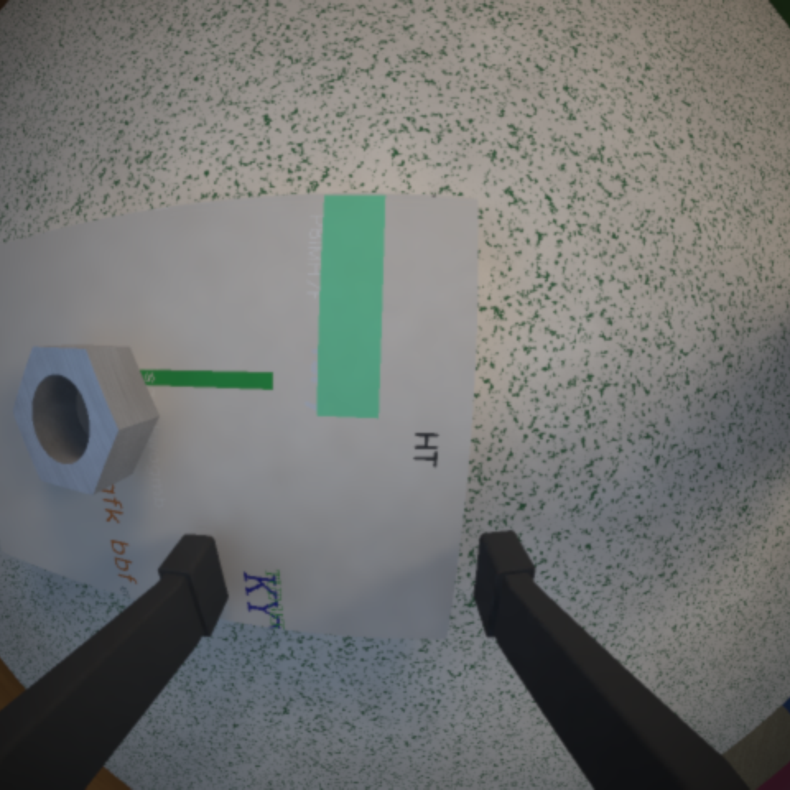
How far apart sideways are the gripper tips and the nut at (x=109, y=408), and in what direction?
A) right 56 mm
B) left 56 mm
B) left 56 mm
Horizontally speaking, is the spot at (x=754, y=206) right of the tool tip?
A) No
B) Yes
B) Yes
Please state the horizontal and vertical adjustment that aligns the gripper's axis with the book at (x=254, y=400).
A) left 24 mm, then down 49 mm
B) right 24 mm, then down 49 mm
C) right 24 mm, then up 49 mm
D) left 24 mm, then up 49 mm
D) left 24 mm, then up 49 mm
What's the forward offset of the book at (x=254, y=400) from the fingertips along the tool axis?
6 mm.
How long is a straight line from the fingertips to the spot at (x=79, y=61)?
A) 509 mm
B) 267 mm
B) 267 mm
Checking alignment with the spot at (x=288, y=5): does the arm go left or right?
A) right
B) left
B) left
